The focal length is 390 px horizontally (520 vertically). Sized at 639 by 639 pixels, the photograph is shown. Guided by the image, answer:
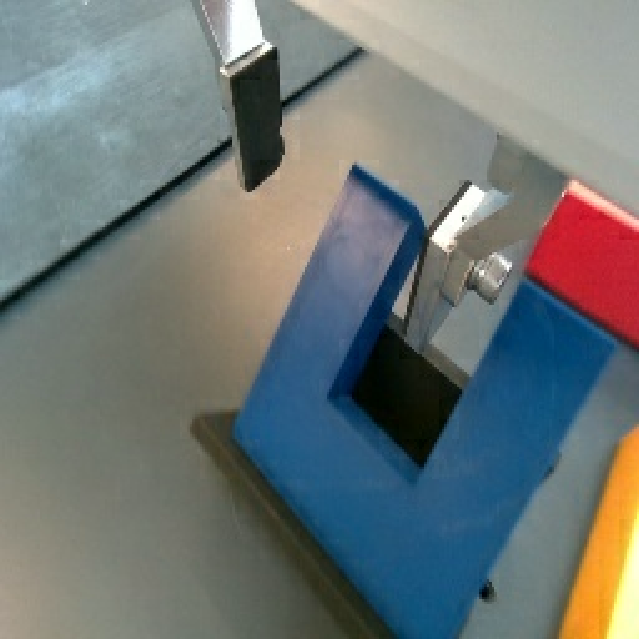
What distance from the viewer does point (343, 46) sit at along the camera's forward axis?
384mm

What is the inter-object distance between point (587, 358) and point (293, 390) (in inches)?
3.94

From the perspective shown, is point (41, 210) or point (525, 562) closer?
point (525, 562)

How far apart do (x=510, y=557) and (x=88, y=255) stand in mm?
277

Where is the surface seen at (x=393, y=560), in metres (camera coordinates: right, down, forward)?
(0.028, 0.063, 0.134)

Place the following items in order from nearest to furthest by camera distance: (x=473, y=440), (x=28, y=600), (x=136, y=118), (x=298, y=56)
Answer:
(x=473, y=440) → (x=28, y=600) → (x=136, y=118) → (x=298, y=56)

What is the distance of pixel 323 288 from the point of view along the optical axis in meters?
0.156

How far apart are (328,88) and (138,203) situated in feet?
0.639

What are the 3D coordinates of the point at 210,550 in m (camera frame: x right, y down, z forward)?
(-0.046, 0.078, 0.174)

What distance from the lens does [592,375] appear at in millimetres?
116

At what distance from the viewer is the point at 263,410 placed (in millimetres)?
161

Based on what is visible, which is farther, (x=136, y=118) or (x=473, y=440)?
(x=136, y=118)

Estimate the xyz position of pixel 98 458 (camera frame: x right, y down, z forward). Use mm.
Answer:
(-107, 52, 193)

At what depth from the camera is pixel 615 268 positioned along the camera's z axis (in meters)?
0.218

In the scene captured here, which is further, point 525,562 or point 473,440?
point 525,562

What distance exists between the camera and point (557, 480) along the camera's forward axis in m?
0.193

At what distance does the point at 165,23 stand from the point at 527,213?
0.295m

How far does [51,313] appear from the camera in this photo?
0.769 ft

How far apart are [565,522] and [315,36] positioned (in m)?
0.348

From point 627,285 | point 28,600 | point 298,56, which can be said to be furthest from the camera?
point 298,56

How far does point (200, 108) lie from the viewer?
0.300 m

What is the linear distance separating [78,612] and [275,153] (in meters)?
0.169

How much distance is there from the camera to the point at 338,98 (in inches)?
14.06
